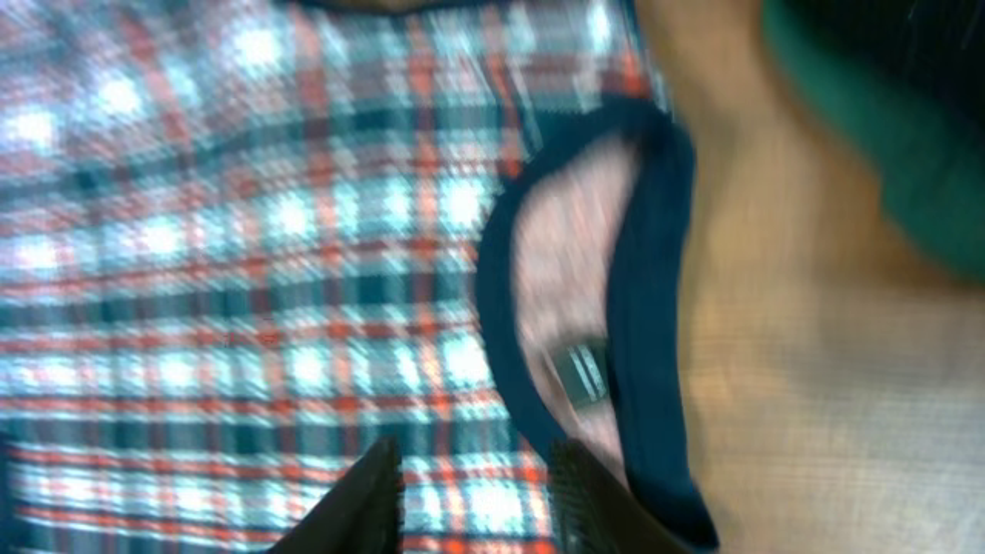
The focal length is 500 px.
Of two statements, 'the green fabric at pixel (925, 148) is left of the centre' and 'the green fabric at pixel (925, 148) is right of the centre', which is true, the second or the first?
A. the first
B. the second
B
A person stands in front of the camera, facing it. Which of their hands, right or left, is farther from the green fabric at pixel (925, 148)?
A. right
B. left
A
